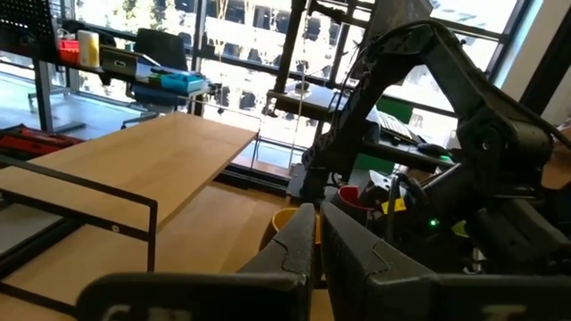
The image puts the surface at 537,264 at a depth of 26.4 cm.
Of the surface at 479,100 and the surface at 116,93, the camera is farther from the surface at 116,93.
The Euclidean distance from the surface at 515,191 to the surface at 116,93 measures 400.8 cm.
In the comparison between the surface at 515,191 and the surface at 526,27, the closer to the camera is the surface at 515,191.
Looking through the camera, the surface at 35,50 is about 185.6 cm away.
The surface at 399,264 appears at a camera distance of 6.2 cm.
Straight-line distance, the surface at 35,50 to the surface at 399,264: 256.2 cm.
